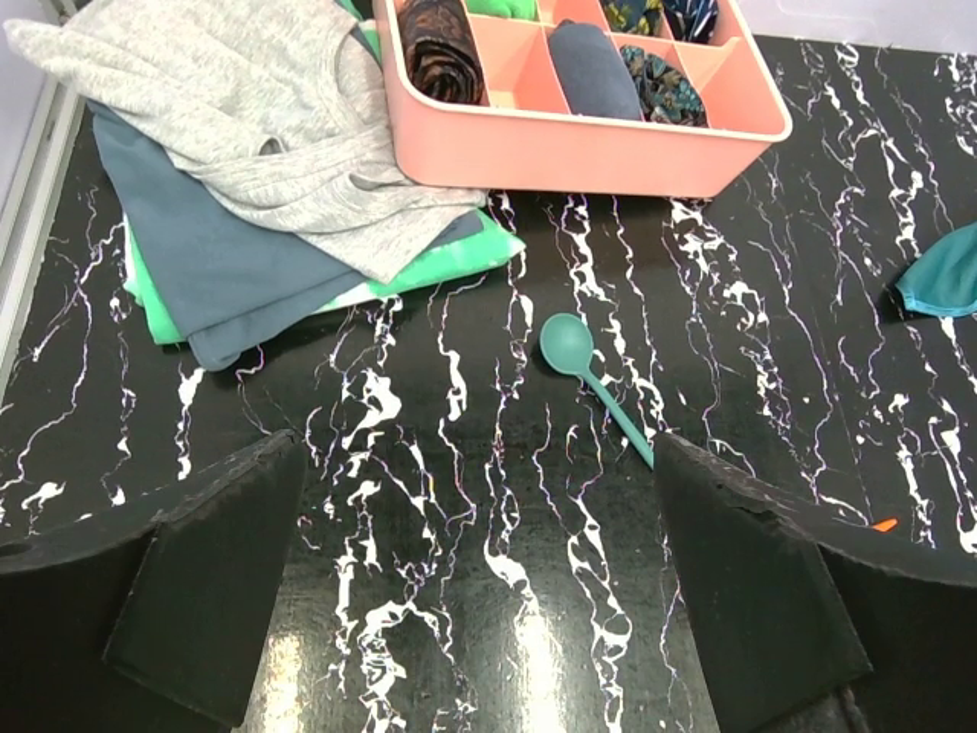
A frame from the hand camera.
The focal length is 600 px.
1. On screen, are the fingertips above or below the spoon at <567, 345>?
Below.
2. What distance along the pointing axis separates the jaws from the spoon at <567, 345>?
21.3 centimeters.
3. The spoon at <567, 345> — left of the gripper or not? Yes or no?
No.
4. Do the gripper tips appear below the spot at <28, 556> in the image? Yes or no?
No.
